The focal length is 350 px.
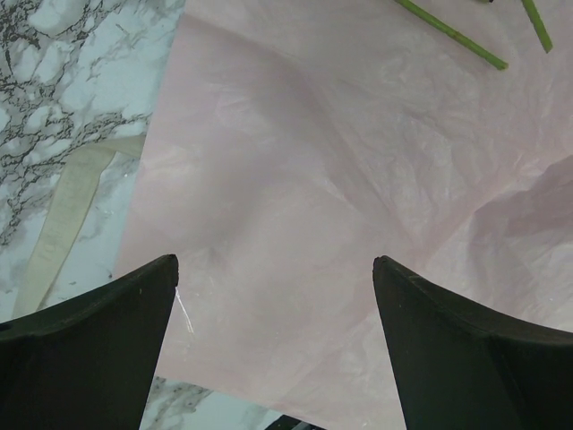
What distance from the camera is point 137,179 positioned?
10.77 inches

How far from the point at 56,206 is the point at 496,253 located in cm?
37.8

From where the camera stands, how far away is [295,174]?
0.281 meters

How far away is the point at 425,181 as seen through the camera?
291 millimetres

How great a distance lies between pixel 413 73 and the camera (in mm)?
263

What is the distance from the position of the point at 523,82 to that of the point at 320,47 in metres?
0.162

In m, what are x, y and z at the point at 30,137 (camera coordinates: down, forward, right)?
(-0.061, 0.258, -0.192)

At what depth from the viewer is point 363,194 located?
0.291m

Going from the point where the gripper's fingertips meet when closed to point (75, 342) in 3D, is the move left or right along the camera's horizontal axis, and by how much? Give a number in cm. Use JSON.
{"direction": "left", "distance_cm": 4.3}

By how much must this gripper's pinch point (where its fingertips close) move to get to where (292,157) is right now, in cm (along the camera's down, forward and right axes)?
(-6.8, 12.8, 0.9)

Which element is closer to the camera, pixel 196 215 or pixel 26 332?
pixel 26 332

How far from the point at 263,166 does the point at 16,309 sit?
249 mm

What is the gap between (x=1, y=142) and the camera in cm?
25.8

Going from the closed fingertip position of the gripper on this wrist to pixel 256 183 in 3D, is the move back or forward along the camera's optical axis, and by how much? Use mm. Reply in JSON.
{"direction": "forward", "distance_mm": 132}

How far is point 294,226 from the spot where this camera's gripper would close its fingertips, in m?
0.147

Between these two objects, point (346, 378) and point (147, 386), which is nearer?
point (147, 386)

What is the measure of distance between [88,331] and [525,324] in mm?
102

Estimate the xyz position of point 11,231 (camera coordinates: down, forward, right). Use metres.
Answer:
(0.010, 0.279, -0.224)

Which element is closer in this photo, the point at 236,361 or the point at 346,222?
the point at 346,222

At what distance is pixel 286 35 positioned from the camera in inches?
9.78

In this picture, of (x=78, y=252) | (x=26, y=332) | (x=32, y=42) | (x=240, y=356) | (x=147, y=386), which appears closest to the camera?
(x=26, y=332)

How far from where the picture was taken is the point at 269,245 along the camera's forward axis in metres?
0.299

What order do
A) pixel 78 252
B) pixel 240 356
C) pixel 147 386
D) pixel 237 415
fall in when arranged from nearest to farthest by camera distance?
pixel 147 386
pixel 78 252
pixel 240 356
pixel 237 415

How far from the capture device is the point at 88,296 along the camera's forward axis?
0.324 feet

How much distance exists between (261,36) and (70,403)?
24.3 cm

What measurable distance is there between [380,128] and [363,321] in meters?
0.176

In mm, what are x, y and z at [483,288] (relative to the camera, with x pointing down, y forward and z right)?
(65, 326, 182)
